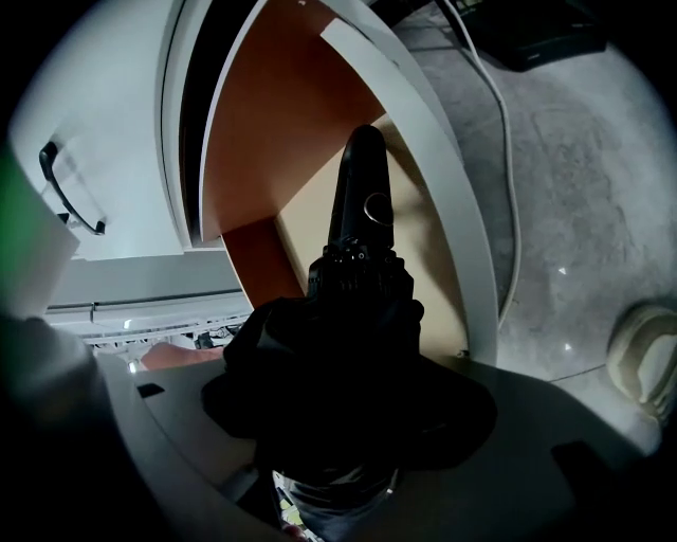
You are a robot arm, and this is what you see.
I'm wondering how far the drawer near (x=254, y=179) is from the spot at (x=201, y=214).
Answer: Around 0.08 m, point to point.
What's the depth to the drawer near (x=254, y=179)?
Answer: Close to 0.14 m.
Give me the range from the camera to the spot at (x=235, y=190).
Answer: Maybe 0.14 m.
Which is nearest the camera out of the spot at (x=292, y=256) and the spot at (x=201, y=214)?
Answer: The spot at (x=201, y=214) is closest.
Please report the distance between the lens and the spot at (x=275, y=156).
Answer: The depth is 0.12 m.
